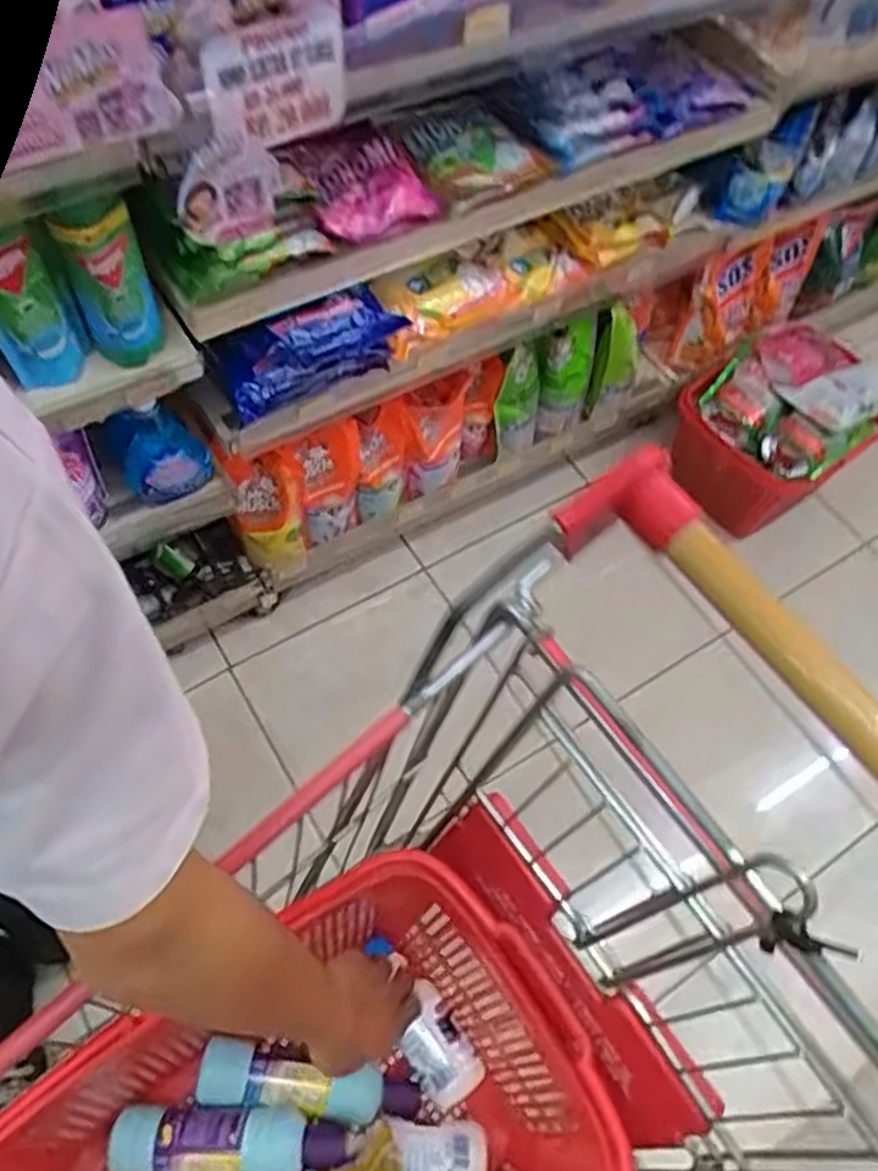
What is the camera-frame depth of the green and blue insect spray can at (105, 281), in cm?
84.6
